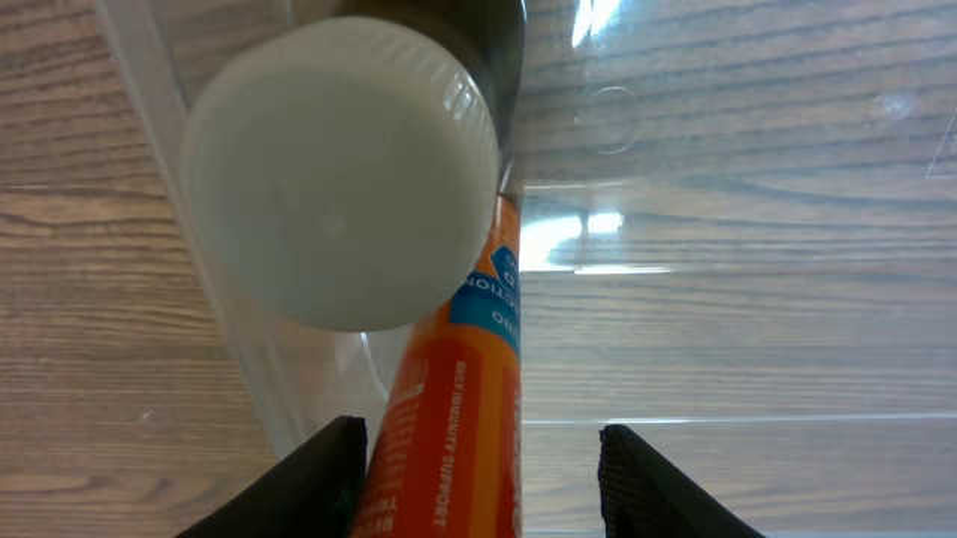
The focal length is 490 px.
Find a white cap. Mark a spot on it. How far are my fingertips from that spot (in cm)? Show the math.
Where the fingertips would meet: pixel (476, 443), depth ≈ 9.5 cm
White cap: pixel (340, 147), depth ≈ 4.4 cm
Forward = object depth - fingertip depth = 4.4 - 9.5 = -5.1 cm
Right of the fingertips ≈ -1.2 cm
Down from the fingertips ≈ -4.5 cm
Distance = sqrt(forward^2 + right^2 + down^2) = sqrt((-5.1)^2 + (-1.2)^2 + (-4.5)^2) = 6.9 cm
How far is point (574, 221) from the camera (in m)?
0.170
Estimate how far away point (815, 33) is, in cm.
13.7
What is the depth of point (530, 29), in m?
0.140
